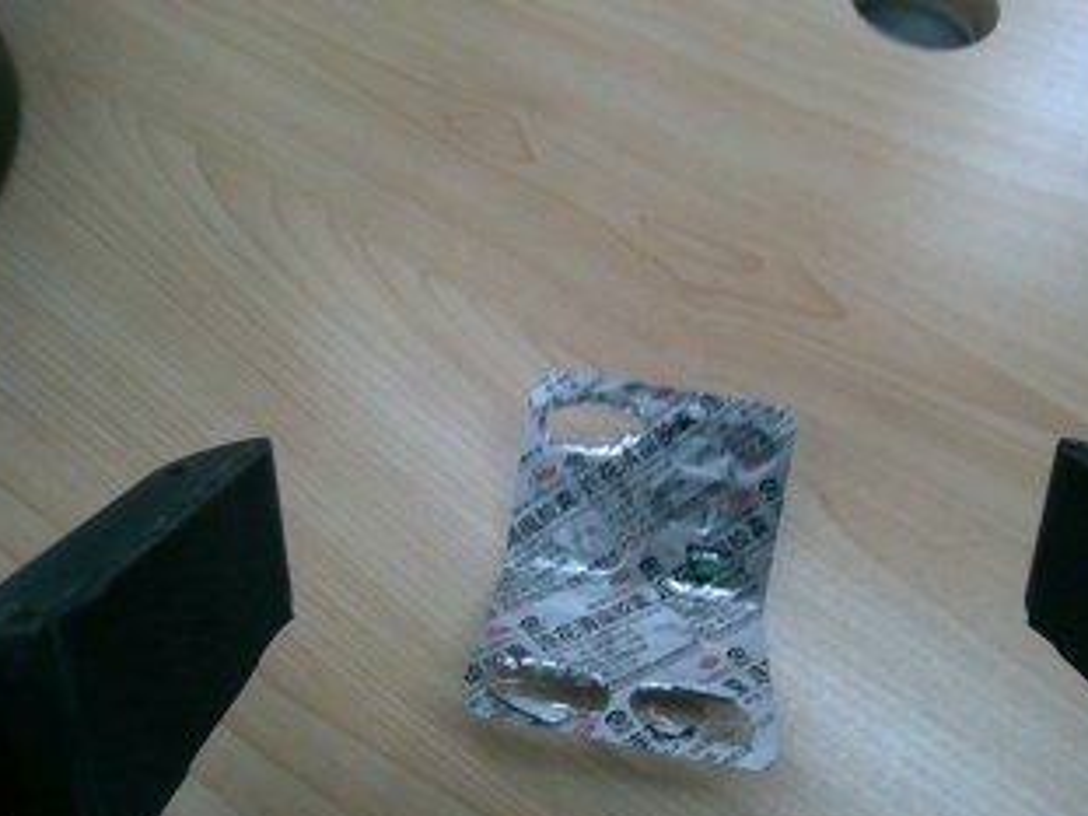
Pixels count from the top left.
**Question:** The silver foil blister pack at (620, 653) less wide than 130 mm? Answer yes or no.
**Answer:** yes

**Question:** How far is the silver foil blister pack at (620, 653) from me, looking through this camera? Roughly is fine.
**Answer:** about 0.15 m

